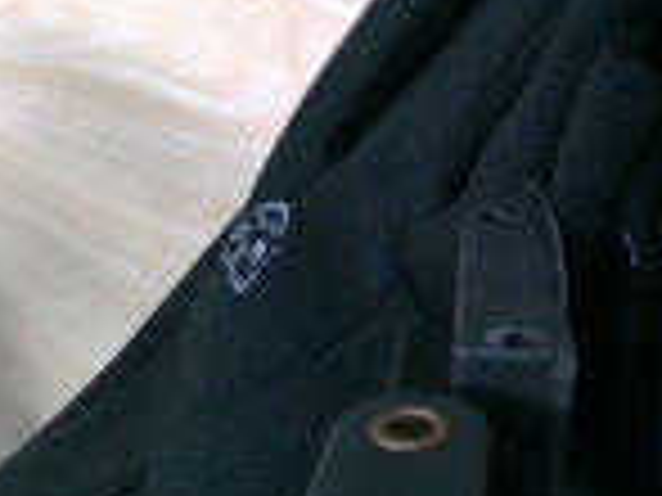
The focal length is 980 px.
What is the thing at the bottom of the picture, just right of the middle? It is a dark, rounded tab with a copper-coloured ring around a hole.
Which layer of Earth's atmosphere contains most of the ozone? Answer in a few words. The stratosphere
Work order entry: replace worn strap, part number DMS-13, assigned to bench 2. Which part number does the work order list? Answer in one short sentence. The work order lists part number DMS-13.
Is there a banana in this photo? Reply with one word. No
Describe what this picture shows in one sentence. A blurry close-up shows black fabric with a small white printed design, lying on a pale wood-grain surface, with dark gripper-like parts in front of it.
Check whether the distance from the camera to the surface at <267, 367> exceeds 64 mm. yes
what depth is the surface at <24, 272> at I'd estimate 254 mm.
From this vantage point, how far off is the surface at <195, 11>? Looks like 251 mm.
Is the surface at <614, 453> nearer the camera than the point at <452, 160> is? yes
